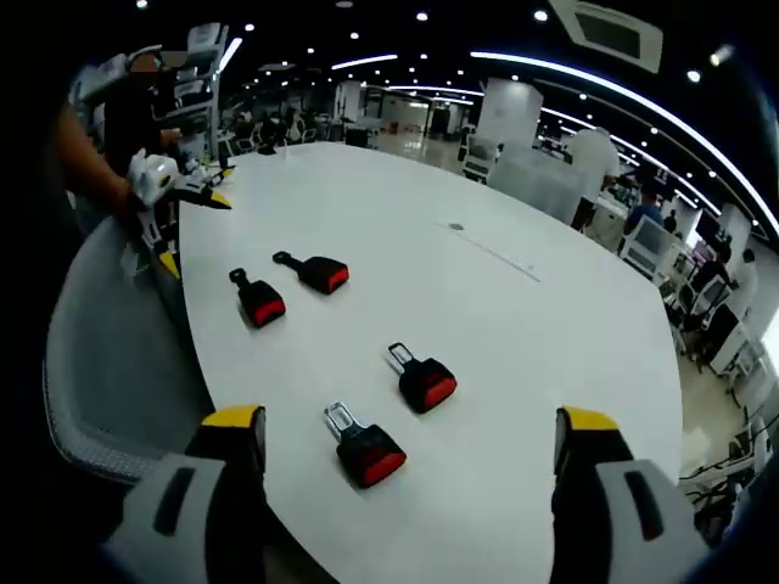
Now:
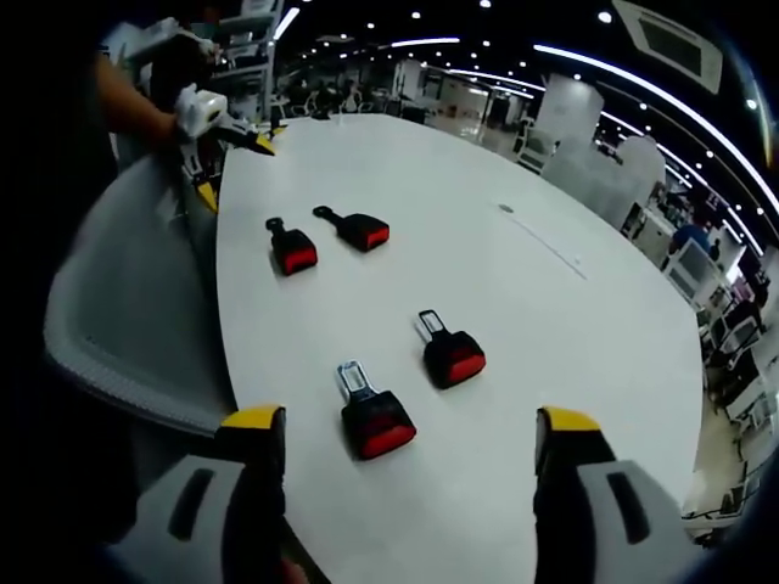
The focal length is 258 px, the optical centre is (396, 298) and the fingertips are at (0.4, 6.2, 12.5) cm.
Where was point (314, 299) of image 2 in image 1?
[288, 348]
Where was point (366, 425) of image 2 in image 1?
[360, 457]
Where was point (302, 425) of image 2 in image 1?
[301, 465]
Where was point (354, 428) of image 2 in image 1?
[351, 462]
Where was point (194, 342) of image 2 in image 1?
[180, 400]
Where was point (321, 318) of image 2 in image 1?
[298, 364]
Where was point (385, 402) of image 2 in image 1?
[373, 434]
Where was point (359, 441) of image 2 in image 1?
[357, 472]
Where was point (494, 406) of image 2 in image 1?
[473, 422]
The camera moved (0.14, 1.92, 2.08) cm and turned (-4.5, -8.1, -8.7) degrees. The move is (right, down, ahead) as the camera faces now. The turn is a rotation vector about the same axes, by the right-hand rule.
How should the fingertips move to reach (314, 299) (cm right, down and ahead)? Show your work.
Match in image 1: (288, 348)
Lens distortion: too large to triangulate
Depth ≈ 29.0 cm
Right of the camera ≈ -9.5 cm
Down from the camera ≈ 0.1 cm
From the fingertips = (right, down, depth) - fingertips = (-9.5, 0.1, 29.0) - (0.4, 6.2, 12.5) = (-9.9, -6.1, 16.5) cm
Would the fingertips close on that exact spot? no
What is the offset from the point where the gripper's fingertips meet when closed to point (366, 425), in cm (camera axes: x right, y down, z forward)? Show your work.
Match in image 1: (360, 457)
Lens distortion: too large to triangulate
Depth ≈ 18.1 cm
Right of the camera ≈ -2.3 cm
Down from the camera ≈ 9.7 cm
From the fingertips = (right, down, depth) - fingertips = (-2.3, 9.7, 18.1) - (0.4, 6.2, 12.5) = (-2.7, 3.5, 5.6) cm
Would the fingertips close on that exact spot? no
